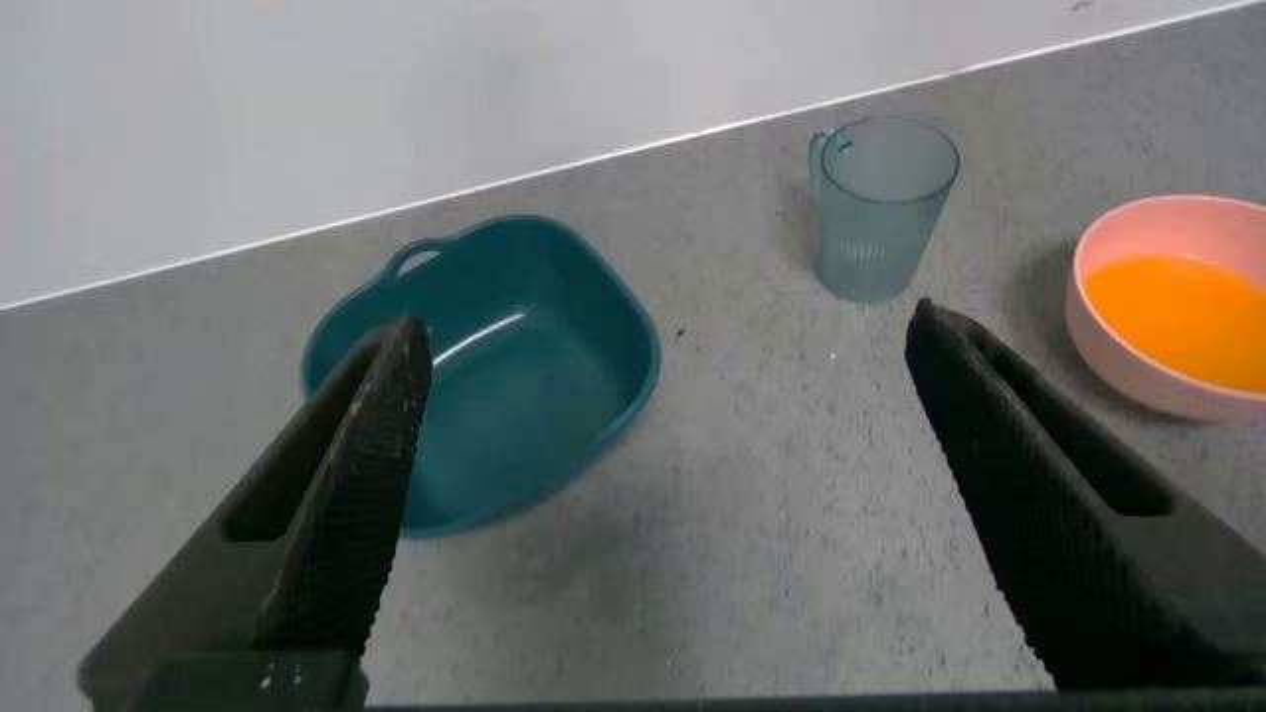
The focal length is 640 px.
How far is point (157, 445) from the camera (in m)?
0.511
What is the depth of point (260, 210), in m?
0.603
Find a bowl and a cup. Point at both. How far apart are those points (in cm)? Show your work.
Bowl: at (1108, 347), depth: about 35.7 cm
Cup: at (885, 208), depth: about 38.7 cm
Gap in the image plane: about 14.2 cm
Depth gap = 38.7 - 35.7 = 3.0 cm
Total distance = sqrt(gap in the image plane^2 + depth gap^2) = sqrt(14.2^2 + 3.0^2) = 14.5 cm
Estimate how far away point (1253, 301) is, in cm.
38.8
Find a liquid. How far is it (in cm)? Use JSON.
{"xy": [1187, 297], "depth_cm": 40.0}
